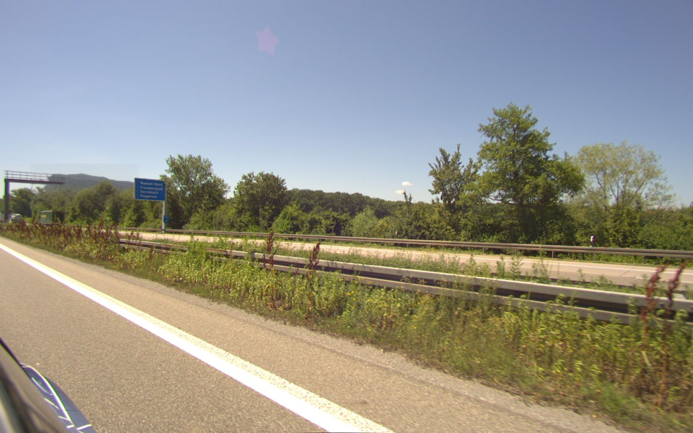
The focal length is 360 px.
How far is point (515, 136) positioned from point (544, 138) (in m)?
2.42

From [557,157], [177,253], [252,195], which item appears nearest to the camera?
[177,253]

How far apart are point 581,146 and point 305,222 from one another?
1030 inches

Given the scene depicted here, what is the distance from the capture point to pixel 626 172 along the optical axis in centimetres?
2568

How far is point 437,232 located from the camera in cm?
2783

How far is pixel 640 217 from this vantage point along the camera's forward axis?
65.2 ft

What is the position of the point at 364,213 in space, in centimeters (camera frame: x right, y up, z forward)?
(240, 21, 3654)

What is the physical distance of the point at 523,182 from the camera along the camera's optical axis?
23500mm

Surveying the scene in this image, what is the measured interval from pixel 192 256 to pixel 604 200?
86.9 feet

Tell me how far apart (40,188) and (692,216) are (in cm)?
6898

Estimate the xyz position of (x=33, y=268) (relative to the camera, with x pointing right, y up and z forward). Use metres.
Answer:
(-9.56, -1.61, 11.20)

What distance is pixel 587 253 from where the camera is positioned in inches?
846

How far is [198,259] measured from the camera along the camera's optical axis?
924 centimetres

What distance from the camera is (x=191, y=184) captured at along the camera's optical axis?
61.9 meters

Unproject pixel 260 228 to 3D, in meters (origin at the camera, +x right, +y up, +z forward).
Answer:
(-10.32, -1.71, 45.83)

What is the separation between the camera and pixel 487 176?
940 inches

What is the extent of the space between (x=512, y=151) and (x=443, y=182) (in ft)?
24.7

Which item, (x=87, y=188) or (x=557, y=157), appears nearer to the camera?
(x=557, y=157)

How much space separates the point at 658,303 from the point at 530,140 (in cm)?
2364

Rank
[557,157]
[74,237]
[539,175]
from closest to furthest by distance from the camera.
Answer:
[74,237], [539,175], [557,157]

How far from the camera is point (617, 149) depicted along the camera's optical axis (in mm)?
25350

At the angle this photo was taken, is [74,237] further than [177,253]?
Yes

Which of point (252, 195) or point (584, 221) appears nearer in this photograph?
point (584, 221)
